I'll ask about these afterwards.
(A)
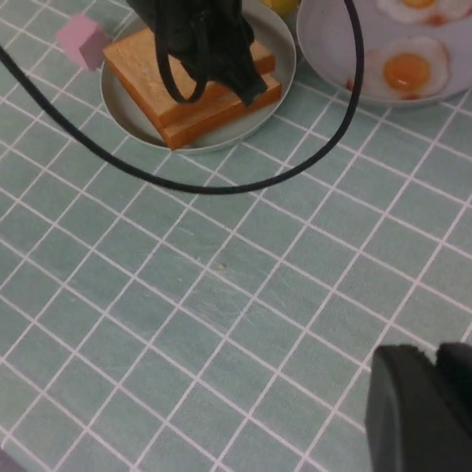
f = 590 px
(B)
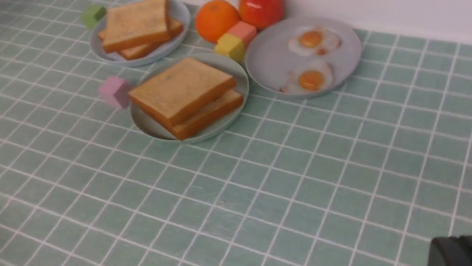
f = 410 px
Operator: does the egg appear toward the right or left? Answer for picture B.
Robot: Right
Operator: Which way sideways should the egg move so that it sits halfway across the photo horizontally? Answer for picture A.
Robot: Left
